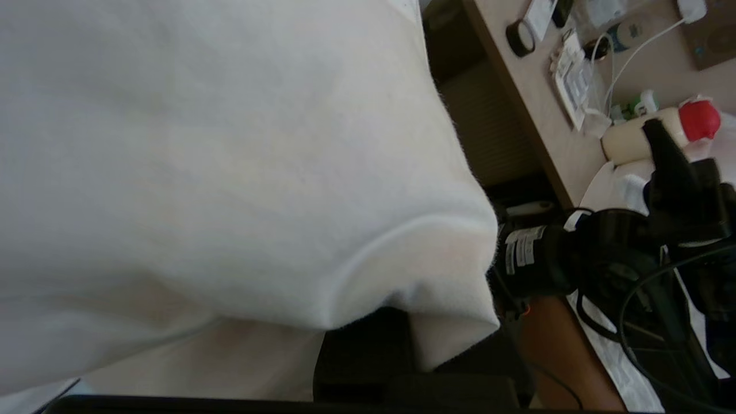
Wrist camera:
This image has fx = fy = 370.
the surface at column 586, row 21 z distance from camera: 741 millimetres
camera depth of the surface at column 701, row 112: 626 millimetres
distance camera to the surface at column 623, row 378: 611 millimetres
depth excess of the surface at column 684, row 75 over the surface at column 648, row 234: 417 millimetres
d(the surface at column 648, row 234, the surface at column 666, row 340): 114 millimetres
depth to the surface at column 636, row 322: 365 millimetres
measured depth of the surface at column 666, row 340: 359 millimetres
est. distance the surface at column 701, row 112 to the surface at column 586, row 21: 272 millimetres
